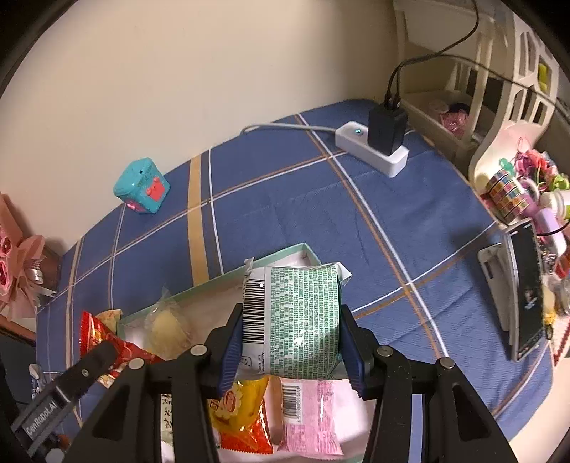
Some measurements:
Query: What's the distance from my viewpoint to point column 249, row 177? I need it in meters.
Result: ~0.329 m
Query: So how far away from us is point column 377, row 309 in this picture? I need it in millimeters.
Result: ~209 mm
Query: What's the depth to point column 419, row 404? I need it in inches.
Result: ~6.0 in
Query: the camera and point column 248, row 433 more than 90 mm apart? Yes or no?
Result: yes
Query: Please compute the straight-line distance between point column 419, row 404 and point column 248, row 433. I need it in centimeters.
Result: ~17.0 cm
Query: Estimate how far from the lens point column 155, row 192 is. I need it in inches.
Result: ~13.2 in
